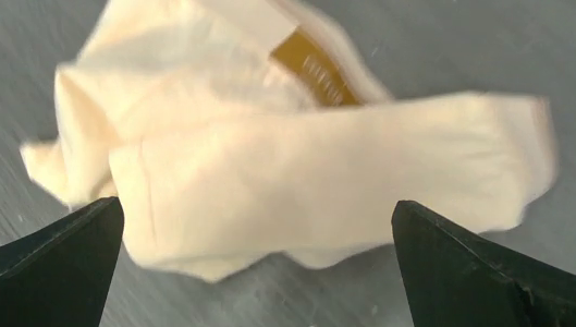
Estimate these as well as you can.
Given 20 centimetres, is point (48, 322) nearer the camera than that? yes
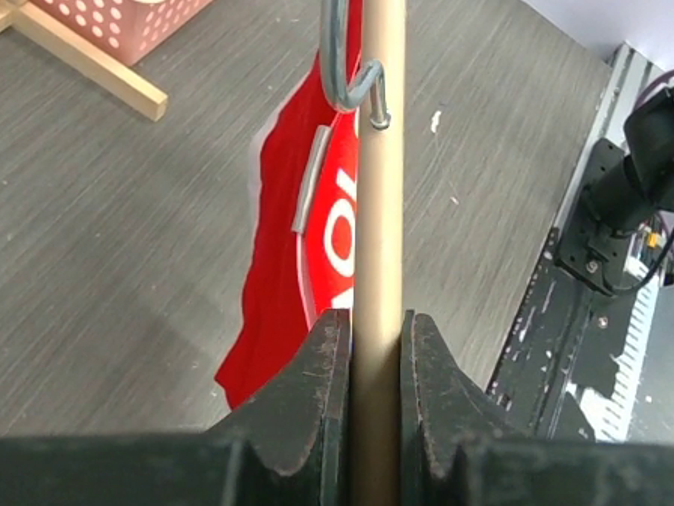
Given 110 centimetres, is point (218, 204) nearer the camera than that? yes
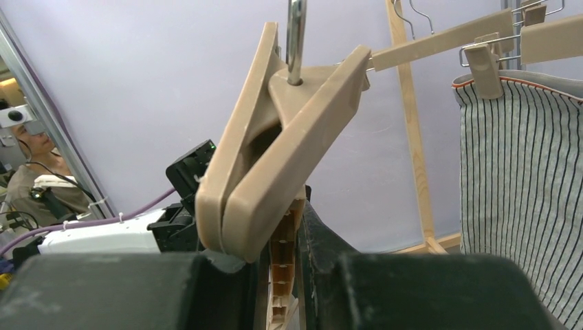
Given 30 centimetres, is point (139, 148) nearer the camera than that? no
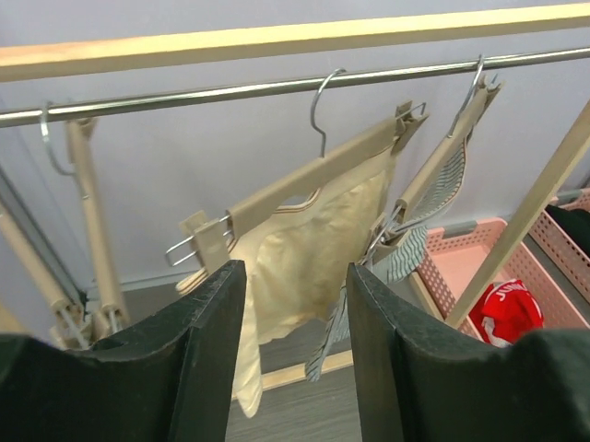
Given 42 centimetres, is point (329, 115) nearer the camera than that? no
